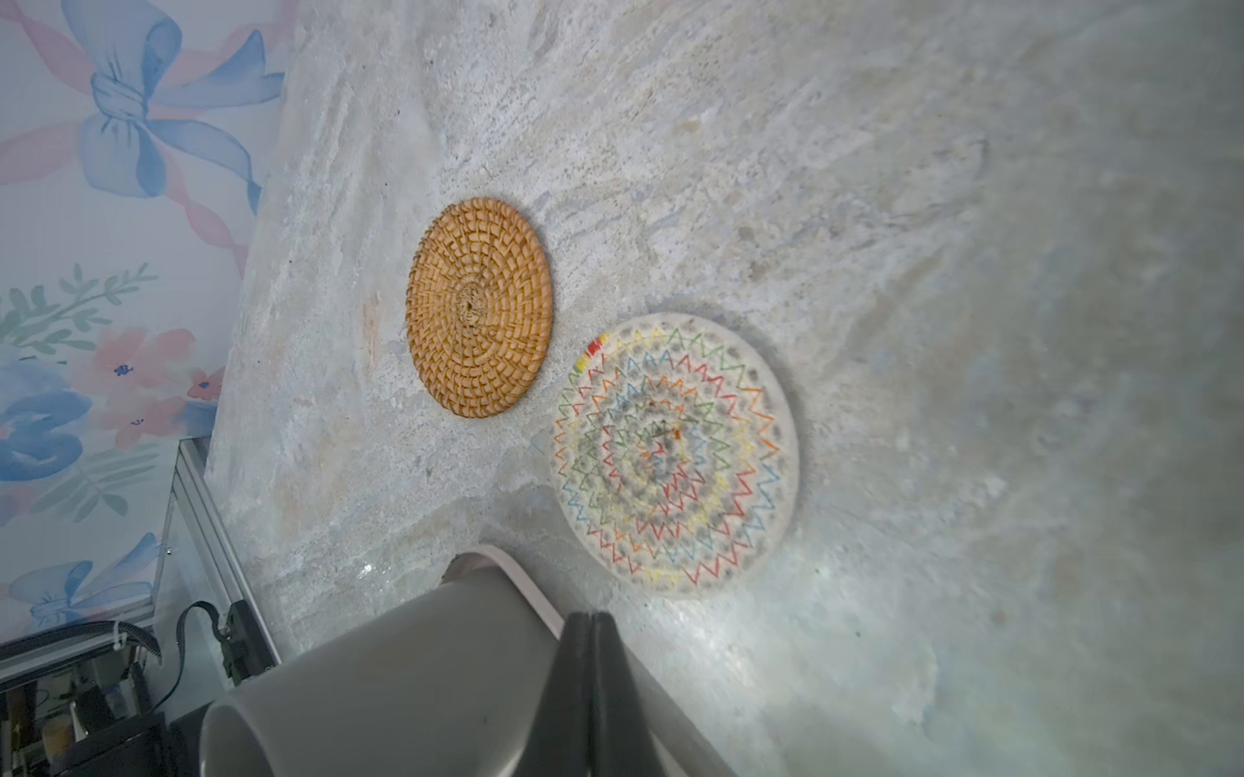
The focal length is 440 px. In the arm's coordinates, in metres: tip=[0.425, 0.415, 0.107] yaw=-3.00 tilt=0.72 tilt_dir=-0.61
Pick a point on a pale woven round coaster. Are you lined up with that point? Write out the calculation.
Pale woven round coaster: pixel (481, 287)
Going straight down, the gripper lands at: (701, 530)
Gap right in the picture ≈ -0.115 m
Gap up in the picture ≈ 0.099 m
Picture right, in the arm's axes = (cos(yaw), sin(yaw)) = (cos(-3.00), sin(-3.00)) = (-0.990, -0.141)
Picture up, in the arm's axes = (-sin(yaw), cos(yaw)) = (0.141, -0.990)
Move = gap right · picture right + gap up · picture up = -0.115 · (-0.990, -0.141) + 0.099 · (0.141, -0.990) = (0.128, -0.082) m
New position = tip + move = (0.425, 0.415) + (0.128, -0.082) = (0.553, 0.333) m
Distance to move = √(0.128² + (-0.082)²) = 0.152 m
Lined up (within 0.02 m)? 0.152 ≥ 0.02, so no
